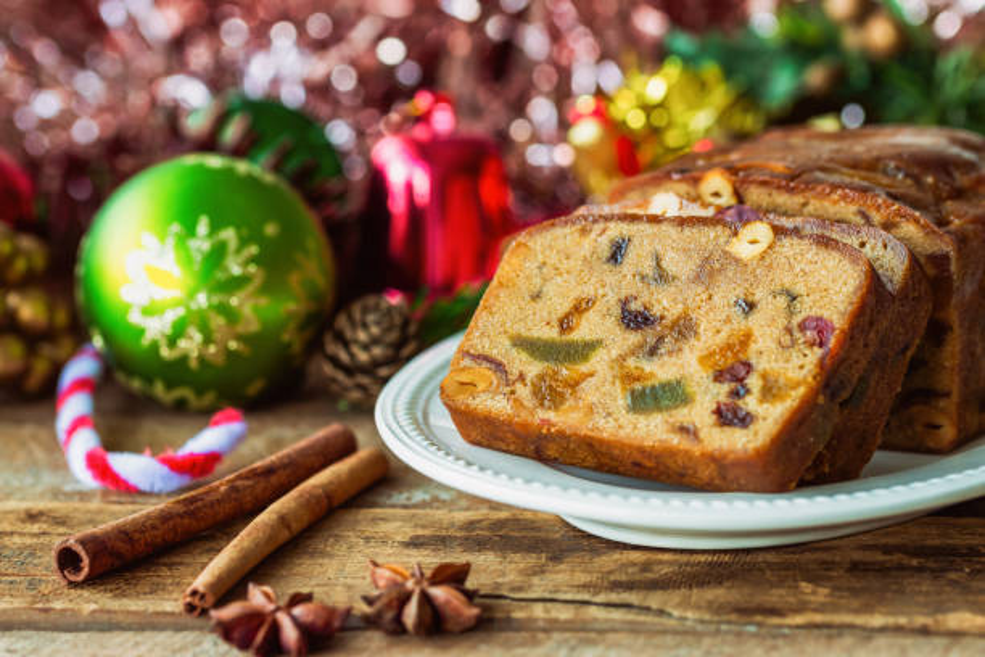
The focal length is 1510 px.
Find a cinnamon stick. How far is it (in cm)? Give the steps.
Location: (200, 508)
Edge pixels: (58, 572), (354, 437)
Size in pixels = √((354 − 58)² + (572 − 437)²) = 325 px
Real size ≈ 7.3 cm
Depth = focal length × real size ÷ size in pixels = 1510 × 7.3 ÷ 325 = 33.9 cm
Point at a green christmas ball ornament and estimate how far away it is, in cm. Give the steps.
Location: (205, 282)
Edge pixels: (82, 311), (330, 250)
Size in pixels = √((330 − 82)² + (311 − 250)²) = 255 px
Real size ≈ 7.0 cm
Depth = focal length × real size ÷ size in pixels = 1510 × 7.0 ÷ 255 = 41.5 cm
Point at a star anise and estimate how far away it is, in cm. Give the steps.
Location: (420, 599)
Edge pixels: (362, 598), (482, 611)
Size in pixels = √((482 − 362)² + (611 − 598)²) = 121 px
Real size ≈ 2.4 cm
Depth = focal length × real size ÷ size in pixels = 1510 × 2.4 ÷ 121 = 30.0 cm
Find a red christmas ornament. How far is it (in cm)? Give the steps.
Location: (435, 203)
Edge pixels: (428, 289), (443, 95)
Size in pixels = √((443 − 428)² + (289 − 95)²) = 195 px
Real size ≈ 6.2 cm
Depth = focal length × real size ÷ size in pixels = 1510 × 6.2 ÷ 195 = 48.0 cm
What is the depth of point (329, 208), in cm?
47.4
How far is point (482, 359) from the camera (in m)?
0.336
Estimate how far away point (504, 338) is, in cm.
33.6
